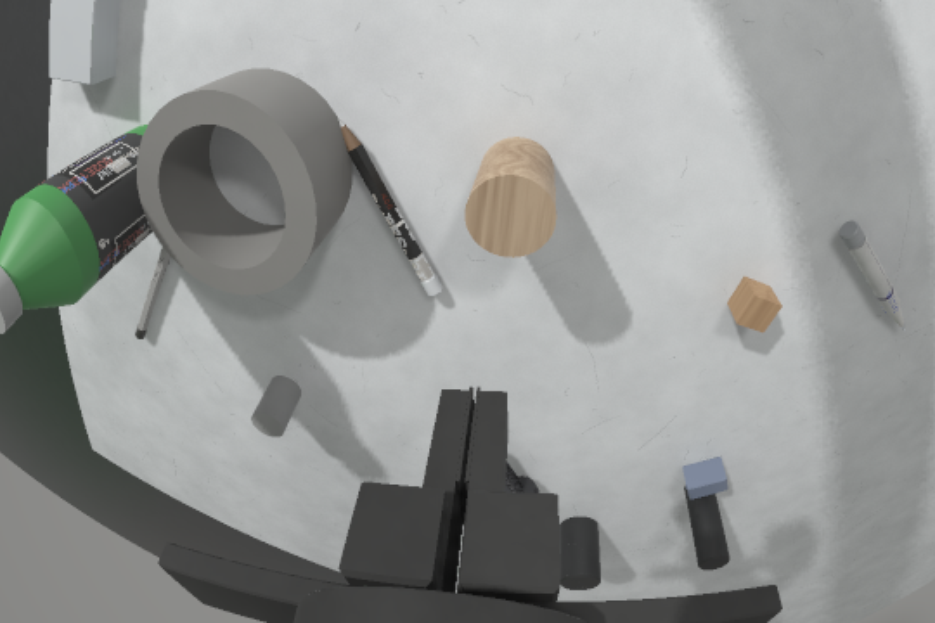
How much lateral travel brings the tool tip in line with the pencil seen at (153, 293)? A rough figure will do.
10 inches to the left

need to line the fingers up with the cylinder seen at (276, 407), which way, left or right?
left

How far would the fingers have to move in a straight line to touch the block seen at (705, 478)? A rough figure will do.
12 inches

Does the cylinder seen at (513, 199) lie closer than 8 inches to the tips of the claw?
yes

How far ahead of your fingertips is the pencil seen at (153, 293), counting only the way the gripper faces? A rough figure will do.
6 inches

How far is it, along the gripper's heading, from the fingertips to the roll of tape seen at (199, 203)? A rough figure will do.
5 inches

